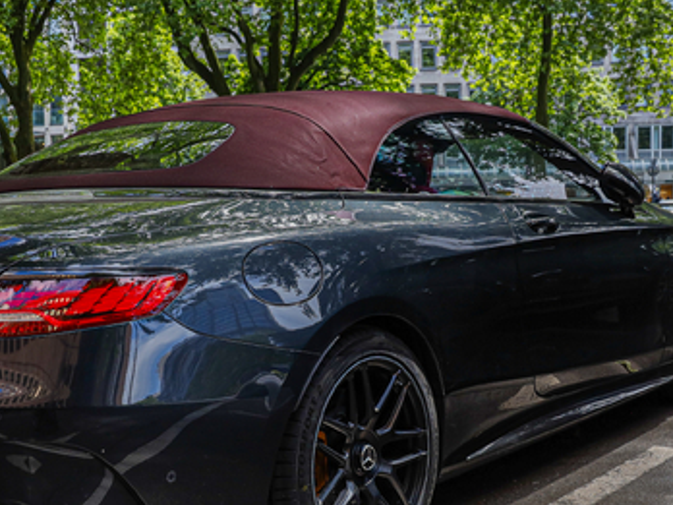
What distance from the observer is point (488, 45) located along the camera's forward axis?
85.6 ft

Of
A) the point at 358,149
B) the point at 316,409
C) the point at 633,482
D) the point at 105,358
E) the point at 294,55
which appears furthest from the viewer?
the point at 294,55

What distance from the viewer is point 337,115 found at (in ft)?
11.5

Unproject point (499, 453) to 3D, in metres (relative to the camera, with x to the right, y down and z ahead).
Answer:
(0.56, 0.70, 3.59)

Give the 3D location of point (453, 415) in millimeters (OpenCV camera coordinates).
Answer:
(372, 521, 3300)

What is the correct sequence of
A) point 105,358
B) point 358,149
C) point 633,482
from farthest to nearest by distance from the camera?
1. point 633,482
2. point 358,149
3. point 105,358

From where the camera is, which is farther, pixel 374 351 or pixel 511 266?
pixel 511 266

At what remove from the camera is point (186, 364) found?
238 cm

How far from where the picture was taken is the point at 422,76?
7804cm

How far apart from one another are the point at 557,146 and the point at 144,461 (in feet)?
9.11

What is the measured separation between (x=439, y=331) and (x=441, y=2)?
22103 millimetres

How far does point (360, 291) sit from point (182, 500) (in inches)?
31.3

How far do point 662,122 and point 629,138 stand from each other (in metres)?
2.43

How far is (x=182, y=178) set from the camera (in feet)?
10.3

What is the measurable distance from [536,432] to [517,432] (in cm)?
11

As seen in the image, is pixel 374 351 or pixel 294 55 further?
pixel 294 55

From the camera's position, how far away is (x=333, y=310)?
276 centimetres

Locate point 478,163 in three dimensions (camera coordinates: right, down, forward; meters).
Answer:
(0.52, -0.33, 3.87)

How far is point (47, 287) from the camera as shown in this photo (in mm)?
2300

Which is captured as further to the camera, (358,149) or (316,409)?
(358,149)

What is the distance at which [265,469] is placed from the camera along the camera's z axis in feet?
8.40

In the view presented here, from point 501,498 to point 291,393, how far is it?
5.13 feet

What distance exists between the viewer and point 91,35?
25.2 meters
